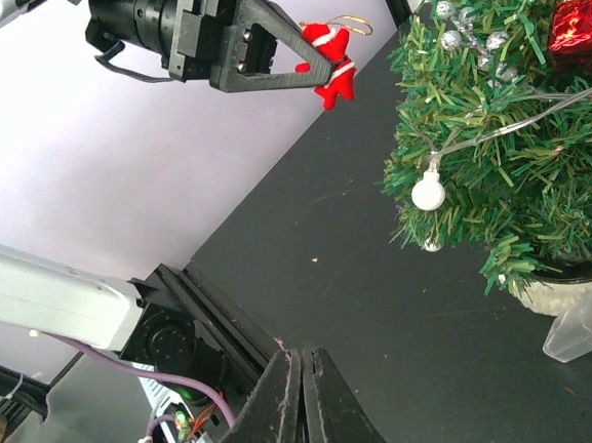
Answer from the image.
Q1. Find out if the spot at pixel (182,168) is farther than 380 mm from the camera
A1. Yep

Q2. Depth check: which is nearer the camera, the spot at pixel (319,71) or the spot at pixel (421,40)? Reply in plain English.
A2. The spot at pixel (421,40), it seems.

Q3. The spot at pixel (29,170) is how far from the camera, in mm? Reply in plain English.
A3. Roughly 586 mm from the viewpoint.

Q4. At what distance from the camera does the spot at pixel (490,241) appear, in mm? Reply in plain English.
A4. It's roughly 224 mm from the lens.

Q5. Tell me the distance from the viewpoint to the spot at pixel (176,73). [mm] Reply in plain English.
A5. 277 mm from the camera.

